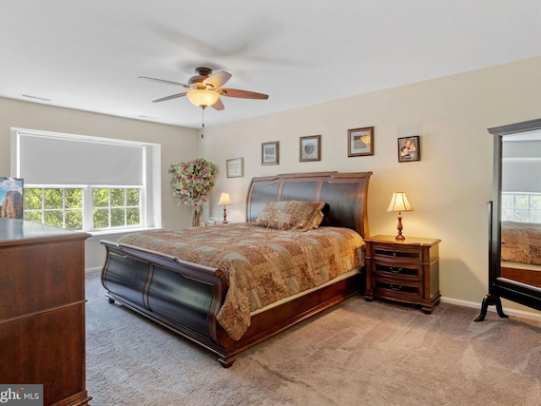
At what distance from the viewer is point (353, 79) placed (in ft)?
12.2

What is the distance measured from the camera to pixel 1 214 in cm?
415

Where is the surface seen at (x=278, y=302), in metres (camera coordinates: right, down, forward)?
(0.07, 0.84, 2.74)

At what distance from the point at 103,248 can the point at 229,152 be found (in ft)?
8.84

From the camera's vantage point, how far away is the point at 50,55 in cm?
312

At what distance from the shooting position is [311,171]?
4837 mm

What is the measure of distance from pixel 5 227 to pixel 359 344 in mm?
2576

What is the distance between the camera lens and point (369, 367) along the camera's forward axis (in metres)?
2.27

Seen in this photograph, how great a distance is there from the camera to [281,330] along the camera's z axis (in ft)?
9.16

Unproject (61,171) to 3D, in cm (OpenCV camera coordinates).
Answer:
(-326, -49, 520)

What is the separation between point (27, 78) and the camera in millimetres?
3712

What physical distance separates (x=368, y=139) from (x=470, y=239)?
1680mm

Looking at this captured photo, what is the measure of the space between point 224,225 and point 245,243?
4.86 feet

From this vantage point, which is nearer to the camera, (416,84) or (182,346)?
(182,346)

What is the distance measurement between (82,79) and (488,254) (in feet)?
15.7

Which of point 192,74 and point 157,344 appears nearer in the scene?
point 157,344

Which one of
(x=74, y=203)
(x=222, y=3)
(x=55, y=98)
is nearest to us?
(x=222, y=3)

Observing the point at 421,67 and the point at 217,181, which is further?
the point at 217,181

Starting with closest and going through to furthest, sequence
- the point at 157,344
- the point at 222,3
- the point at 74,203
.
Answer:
the point at 222,3 < the point at 157,344 < the point at 74,203

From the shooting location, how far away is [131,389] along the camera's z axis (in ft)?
6.88

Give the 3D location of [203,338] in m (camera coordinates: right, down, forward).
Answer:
(-0.51, 1.03, 2.51)

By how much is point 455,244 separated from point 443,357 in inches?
61.4

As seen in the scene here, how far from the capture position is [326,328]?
2.94 metres
